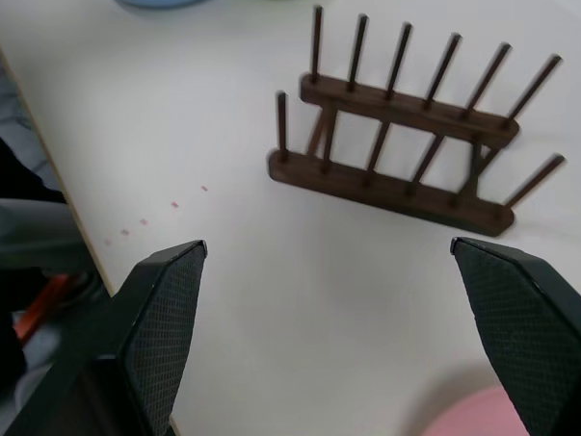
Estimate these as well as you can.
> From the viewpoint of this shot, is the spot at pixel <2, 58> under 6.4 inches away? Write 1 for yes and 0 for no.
0
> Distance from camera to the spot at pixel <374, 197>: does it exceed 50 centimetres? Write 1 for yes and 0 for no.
0
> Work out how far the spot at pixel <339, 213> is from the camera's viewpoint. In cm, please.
About 31.8 centimetres
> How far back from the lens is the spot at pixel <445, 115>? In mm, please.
About 335 millimetres
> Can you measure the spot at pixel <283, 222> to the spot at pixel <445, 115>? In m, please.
About 0.172 metres
